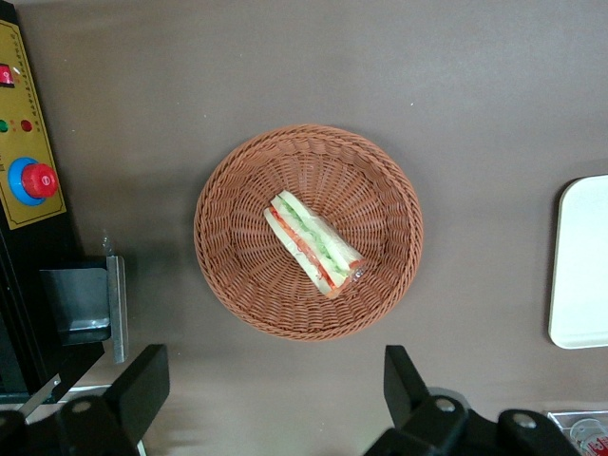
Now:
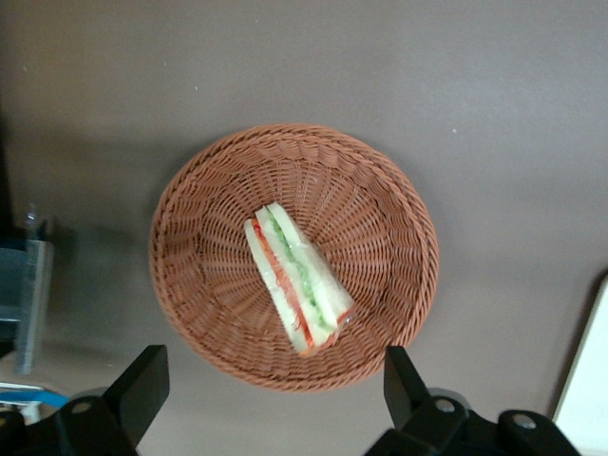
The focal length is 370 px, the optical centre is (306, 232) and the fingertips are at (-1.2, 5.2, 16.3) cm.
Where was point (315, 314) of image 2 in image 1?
[331, 264]
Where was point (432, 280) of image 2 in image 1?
[418, 224]
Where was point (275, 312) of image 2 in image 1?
[302, 277]
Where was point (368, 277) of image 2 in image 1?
[369, 235]
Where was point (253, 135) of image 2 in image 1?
[257, 142]
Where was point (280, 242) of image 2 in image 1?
[295, 219]
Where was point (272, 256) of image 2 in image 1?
[290, 231]
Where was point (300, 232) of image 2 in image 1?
[308, 209]
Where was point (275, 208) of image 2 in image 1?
[285, 194]
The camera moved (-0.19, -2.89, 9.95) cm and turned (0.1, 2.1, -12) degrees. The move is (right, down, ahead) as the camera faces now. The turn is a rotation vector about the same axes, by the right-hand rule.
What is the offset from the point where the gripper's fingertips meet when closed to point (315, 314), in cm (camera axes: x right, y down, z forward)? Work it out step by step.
Match in image 1: (331, 264)
Lens distortion: small
With the camera's turn undone = (331, 264) rotated by (-0.1, -2.1, 12) degrees = (310, 268)
Disparity in y = 268 − 314 = -46 px
Pixels from centre = 268 − 232 = 36 px
Depth = (focal length × move down − pixels from centre × move ahead) ÷ disparity = (370 × (-2.89) − 36 × 9.95) ÷ (-46) = (-1069.3 − 358.2) ÷ (-46) = -1427.5 ÷ (-46) = 31.0 cm
Right of the camera = (x − centre x) × depth ÷ focal length = (315 − 306) × 31.0 ÷ 370 = 0.8 cm
Down from the camera = (y − centre y) × depth ÷ focal length = (314 − 232) × 31.0 ÷ 370 = 6.9 cm
From the fingertips = (right, down, depth) − fingertips = (0.8, 6.9, 31.0) − (-1.2, 5.2, 16.3) = (2.0, 1.7, 14.7) cm
Between the fingers? no
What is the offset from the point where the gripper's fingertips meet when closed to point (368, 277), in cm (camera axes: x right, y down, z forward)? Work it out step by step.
Match in image 1: (369, 235)
Lens distortion: small
With the camera's turn undone = (369, 235) rotated by (-0.1, -2.1, 12) degrees = (353, 247)
Disparity in y = 247 − 277 = -30 px
Pixels from centre = 247 − 232 = 15 px
Depth = (focal length × move down − pixels from centre × move ahead) ÷ disparity = (370 × (-2.89) − 15 × 9.95) ÷ (-30) = (-1069.3 − 149.25) ÷ (-30) = -1218.55 ÷ (-30) = 40.6 cm
Right of the camera = (x − centre x) × depth ÷ focal length = (368 − 306) × 40.6 ÷ 370 = 6.8 cm
Down from the camera = (y − centre y) × depth ÷ focal length = (277 − 232) × 40.6 ÷ 370 = 4.9 cm
From the fingertips = (right, down, depth) − fingertips = (6.8, 4.9, 40.6) − (-1.2, 5.2, 16.3) = (8.0, -0.3, 24.3) cm
Between the fingers? no
